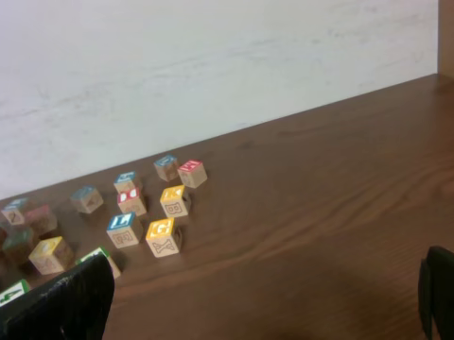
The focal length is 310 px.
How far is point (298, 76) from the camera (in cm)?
60.9
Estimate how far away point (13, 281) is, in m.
0.371
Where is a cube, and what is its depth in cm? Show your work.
Position in the image: (124, 230)
Edge pixels: (121, 214), (128, 245)
Apparent size = sqrt((128 - 121)**2 + (245 - 214)**2) = 32 px
Physical size ~ 4.0 cm
Depth = focal length * physical size / apparent size = 310 * 4.0 / 32 = 38.8 cm
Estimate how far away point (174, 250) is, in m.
0.355
